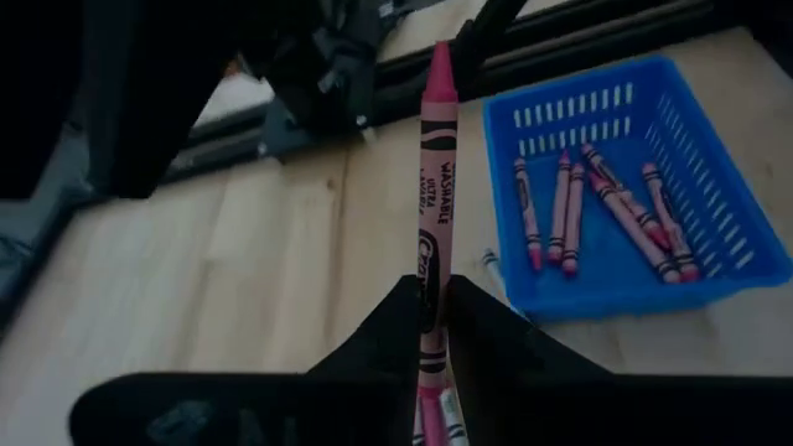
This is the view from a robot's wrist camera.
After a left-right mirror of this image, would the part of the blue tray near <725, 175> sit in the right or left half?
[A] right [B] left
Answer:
B
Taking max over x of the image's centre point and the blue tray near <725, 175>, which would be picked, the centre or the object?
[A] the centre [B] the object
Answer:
B
